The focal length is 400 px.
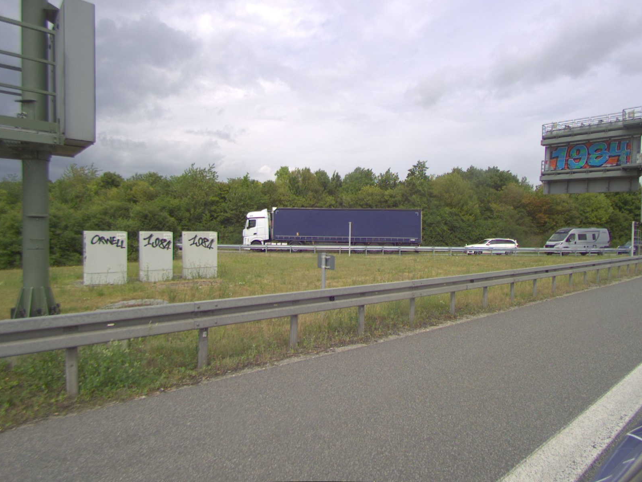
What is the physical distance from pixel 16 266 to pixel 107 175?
1874 inches

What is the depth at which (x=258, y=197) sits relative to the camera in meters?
44.9

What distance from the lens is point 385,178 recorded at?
2519 inches

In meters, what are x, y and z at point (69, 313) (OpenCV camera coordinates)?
(-5.20, 1.44, 8.24)

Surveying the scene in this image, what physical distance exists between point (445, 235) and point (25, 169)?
4178 cm

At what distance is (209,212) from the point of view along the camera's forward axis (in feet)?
157

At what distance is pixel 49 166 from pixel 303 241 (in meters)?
31.8

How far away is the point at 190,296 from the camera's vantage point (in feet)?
33.8

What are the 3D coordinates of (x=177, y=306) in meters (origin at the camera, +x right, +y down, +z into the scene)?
(-3.08, 1.35, 8.59)

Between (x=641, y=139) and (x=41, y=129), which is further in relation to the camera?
(x=641, y=139)

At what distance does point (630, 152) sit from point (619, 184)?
2.49 meters

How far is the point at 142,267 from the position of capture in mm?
14713

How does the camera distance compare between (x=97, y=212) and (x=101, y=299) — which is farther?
(x=97, y=212)

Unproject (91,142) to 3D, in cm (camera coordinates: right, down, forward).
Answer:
(-291, -120, 503)

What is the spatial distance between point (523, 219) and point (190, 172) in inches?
1618

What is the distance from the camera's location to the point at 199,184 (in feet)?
158

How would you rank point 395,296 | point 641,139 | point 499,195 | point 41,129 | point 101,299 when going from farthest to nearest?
point 499,195 > point 641,139 > point 101,299 > point 395,296 > point 41,129

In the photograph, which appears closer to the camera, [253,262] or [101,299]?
[101,299]

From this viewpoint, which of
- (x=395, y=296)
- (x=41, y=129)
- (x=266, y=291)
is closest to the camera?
(x=41, y=129)

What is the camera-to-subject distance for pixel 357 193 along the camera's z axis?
5038 centimetres

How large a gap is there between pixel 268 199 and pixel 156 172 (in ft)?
141

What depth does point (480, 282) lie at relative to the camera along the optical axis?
8586 millimetres

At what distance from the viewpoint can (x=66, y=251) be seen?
70.7 ft
